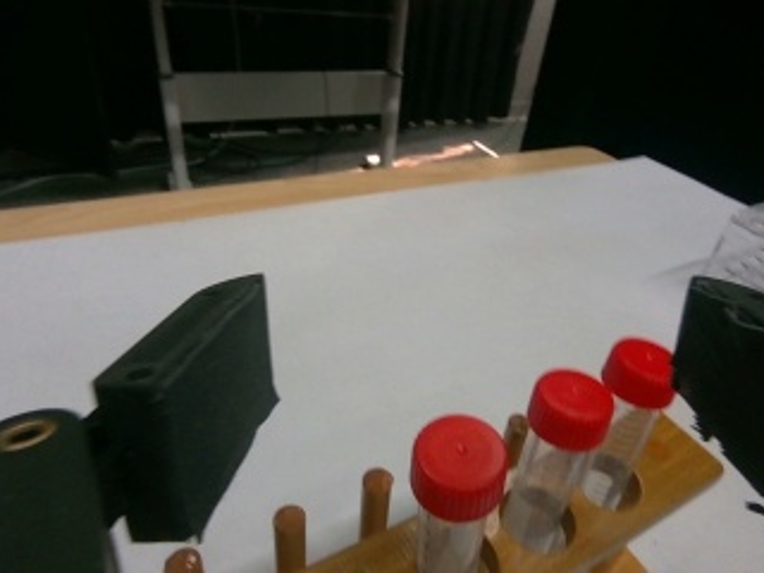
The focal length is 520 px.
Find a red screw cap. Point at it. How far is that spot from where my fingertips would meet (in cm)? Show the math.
Where the fingertips would meet: at (469, 322), depth ≈ 11.4 cm
Red screw cap: at (638, 371), depth ≈ 14.3 cm
Ahead = object depth - fingertip depth = 14.3 - 11.4 = 2.9 cm
Right of the fingertips ≈ 5.0 cm
Down from the fingertips ≈ 1.6 cm
Total distance = √(ahead² + right² + down²) = √(2.9² + 5.0² + 1.6²) = 6.0 cm
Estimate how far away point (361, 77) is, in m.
1.82
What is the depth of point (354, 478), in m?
0.25
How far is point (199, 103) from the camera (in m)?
1.64
